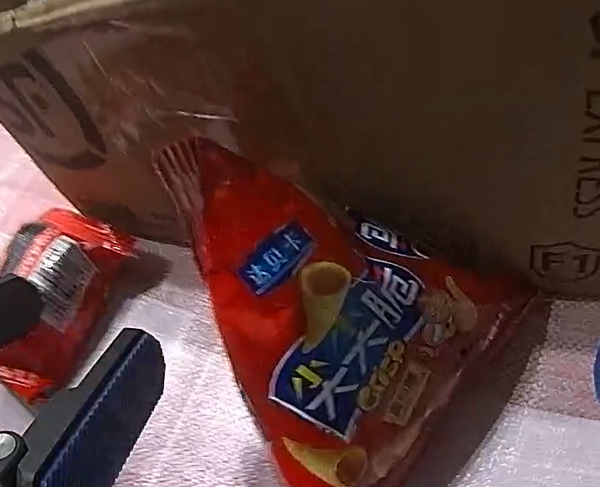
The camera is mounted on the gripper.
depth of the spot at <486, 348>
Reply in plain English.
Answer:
From the lens, the spot at <486, 348> is about 11.9 cm away.
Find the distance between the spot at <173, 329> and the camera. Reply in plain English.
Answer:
Looking through the camera, the spot at <173, 329> is about 17.1 cm away.
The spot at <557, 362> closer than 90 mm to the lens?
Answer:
no
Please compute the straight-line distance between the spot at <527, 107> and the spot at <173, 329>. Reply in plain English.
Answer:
The spot at <527, 107> and the spot at <173, 329> sit about 13.2 cm from each other.
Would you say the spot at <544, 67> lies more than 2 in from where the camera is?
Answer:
yes
